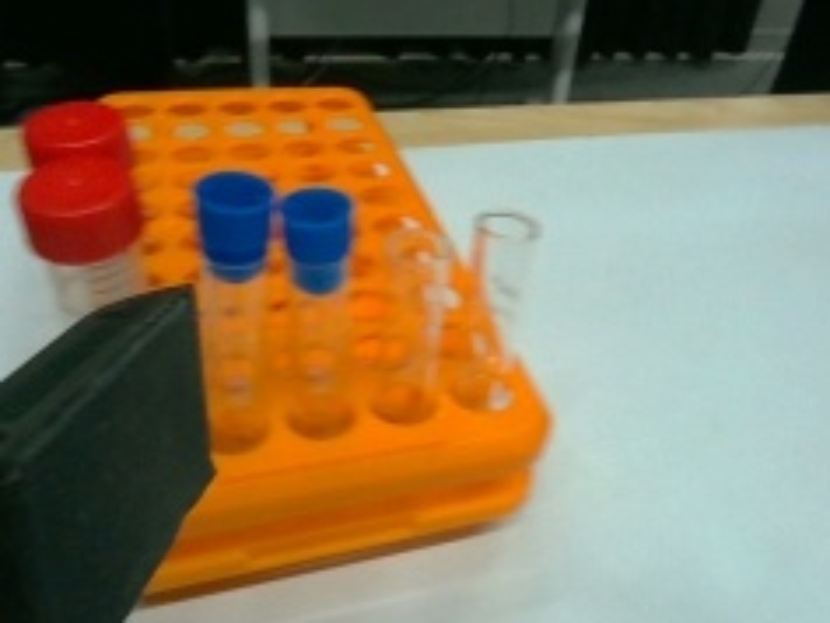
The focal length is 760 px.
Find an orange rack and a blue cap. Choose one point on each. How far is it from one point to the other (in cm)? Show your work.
Orange rack: at (316, 502), depth: about 19.2 cm
Blue cap: at (232, 194), depth: about 15.8 cm
Gap across the image: about 7.4 cm
Depth gap = 19.2 - 15.8 = 3.4 cm
Distance = sqrt(gap across the image^2 + depth gap^2) = sqrt(7.4^2 + 3.4^2) = 8.1 cm
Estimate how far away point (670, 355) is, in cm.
31.6
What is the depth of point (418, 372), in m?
0.201
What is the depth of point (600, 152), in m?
0.471
